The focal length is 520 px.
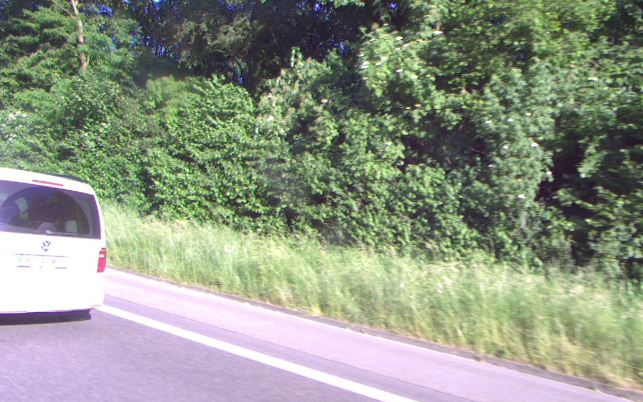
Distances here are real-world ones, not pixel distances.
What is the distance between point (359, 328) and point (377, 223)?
463 cm

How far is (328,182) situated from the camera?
14.6 meters

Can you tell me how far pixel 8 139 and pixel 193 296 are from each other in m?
22.5

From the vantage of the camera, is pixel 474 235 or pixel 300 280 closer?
pixel 300 280

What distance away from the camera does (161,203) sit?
19179 millimetres

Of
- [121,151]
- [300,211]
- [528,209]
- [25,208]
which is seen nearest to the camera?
[25,208]

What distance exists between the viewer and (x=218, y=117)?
18773mm

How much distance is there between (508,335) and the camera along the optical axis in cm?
768

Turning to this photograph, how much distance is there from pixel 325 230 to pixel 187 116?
7.38m

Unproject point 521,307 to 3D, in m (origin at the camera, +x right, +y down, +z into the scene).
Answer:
(3.24, 1.66, 8.06)

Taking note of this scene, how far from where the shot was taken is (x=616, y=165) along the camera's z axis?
1029cm

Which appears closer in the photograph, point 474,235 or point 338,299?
point 338,299

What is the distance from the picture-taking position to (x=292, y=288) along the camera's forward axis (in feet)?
34.2

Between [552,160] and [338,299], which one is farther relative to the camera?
[552,160]

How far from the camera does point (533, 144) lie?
11.3 meters

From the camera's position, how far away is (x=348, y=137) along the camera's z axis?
13735 mm

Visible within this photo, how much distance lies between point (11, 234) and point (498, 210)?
30.1 ft

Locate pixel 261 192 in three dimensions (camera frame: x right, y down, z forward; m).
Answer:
(-1.74, -0.22, 16.10)

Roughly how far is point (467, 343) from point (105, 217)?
17.5ft

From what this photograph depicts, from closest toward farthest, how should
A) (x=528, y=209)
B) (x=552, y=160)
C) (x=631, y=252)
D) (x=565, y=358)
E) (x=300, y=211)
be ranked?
1. (x=565, y=358)
2. (x=631, y=252)
3. (x=528, y=209)
4. (x=552, y=160)
5. (x=300, y=211)

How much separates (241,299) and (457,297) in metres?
4.40

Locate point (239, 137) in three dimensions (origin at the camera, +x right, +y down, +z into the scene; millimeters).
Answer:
(-2525, -1899, 17318)

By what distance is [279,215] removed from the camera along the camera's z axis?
17784mm
